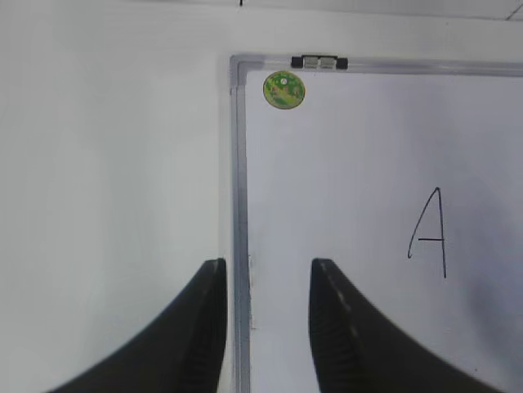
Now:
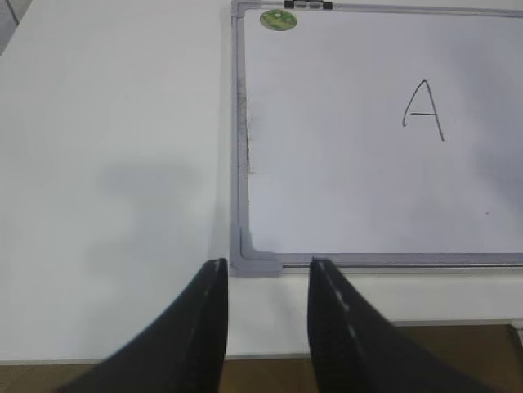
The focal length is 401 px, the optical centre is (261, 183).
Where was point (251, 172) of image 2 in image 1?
[253, 328]
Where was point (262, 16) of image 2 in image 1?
[266, 84]
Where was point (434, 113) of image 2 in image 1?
[441, 238]
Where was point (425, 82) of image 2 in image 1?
[437, 191]
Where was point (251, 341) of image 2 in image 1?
out of view
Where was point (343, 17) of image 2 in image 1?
[355, 83]
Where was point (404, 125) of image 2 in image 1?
[409, 257]
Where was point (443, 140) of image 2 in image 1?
[445, 277]
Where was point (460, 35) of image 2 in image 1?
[484, 114]
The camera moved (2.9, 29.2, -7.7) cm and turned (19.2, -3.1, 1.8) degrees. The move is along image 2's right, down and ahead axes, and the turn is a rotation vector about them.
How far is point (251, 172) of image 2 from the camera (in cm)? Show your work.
Same point in image 1: (253, 328)
Lens distortion: small
Corrected for the turn = (253, 328) rotated by (-19.2, 3.1, -1.8) degrees = (283, 509)
Shift in y = 509 - 172 = 337 px
Pixels from centre = 509 - 183 = 326 px
Depth = (focal length * move down - pixels from centre * move ahead) / shift = (401 * 29.2 - 326 * (-7.7)) / 337 = (11709.2 - (-2510.2)) / 337 = 14219.4 / 337 = 42.2 cm
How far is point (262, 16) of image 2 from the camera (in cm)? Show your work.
Same point in image 1: (266, 84)
Lens distortion: small
Corrected for the turn = (266, 84) rotated by (-19.2, 3.1, -1.8) degrees = (287, 220)
Shift in y = 220 - 16 = 204 px
Pixels from centre = 220 - 183 = 37 px
Depth = (focal length * move down - pixels from centre * move ahead) / shift = (401 * 29.2 - 37 * (-7.7)) / 204 = (11709.2 - (-284.9)) / 204 = 11994.1 / 204 = 58.8 cm
